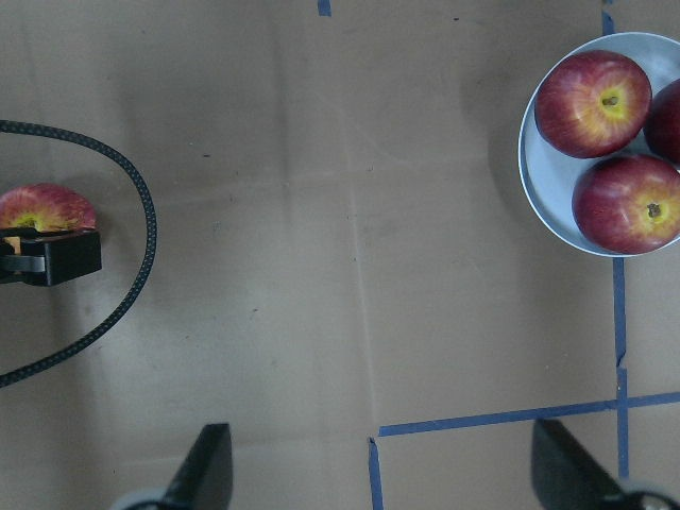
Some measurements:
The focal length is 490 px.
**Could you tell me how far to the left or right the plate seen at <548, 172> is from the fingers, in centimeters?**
right by 16.1 centimeters

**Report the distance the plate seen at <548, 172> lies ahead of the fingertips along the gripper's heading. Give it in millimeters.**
about 272 millimeters

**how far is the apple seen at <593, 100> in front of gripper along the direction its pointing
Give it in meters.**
about 0.208 meters

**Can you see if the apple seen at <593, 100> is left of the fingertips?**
nope

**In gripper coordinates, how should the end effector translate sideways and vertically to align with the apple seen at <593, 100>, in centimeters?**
right by 16.5 centimeters and up by 14.8 centimeters

